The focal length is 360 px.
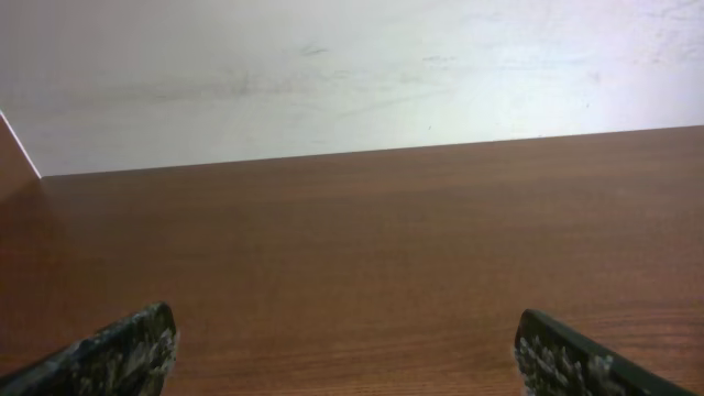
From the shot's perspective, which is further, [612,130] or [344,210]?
[612,130]

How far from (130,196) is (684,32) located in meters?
0.888

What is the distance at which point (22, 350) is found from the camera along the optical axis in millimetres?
310

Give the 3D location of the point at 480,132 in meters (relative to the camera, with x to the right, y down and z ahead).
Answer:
(0.220, -0.114, 0.618)

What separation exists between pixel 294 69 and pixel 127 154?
0.340 metres

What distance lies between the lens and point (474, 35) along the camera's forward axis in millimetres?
540

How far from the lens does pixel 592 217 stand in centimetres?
41.4

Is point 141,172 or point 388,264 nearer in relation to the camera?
point 388,264

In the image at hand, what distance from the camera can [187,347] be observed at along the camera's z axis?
300 mm

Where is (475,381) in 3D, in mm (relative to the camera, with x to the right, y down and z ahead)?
(88, 131, 255)

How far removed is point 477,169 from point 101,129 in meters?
0.628

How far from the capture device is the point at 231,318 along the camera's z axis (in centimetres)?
32.4

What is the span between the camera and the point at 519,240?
1.269 feet

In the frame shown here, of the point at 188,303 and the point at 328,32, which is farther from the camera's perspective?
the point at 328,32

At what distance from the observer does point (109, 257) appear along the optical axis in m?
0.418

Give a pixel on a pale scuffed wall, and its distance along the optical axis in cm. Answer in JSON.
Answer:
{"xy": [352, 76], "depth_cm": 57.0}

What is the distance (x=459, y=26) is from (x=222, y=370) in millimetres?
537

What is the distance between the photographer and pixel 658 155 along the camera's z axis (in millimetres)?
530
